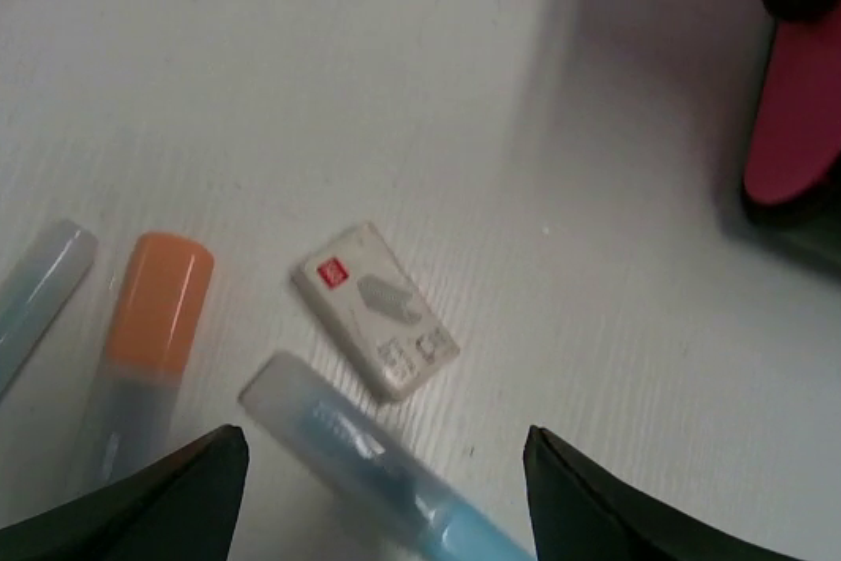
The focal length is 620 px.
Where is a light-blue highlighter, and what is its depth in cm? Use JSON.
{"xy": [348, 451], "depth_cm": 20.1}
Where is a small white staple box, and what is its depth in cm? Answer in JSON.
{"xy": [369, 305], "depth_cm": 20.5}
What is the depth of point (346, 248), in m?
0.20
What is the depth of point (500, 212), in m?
0.23
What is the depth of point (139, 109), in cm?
20.3
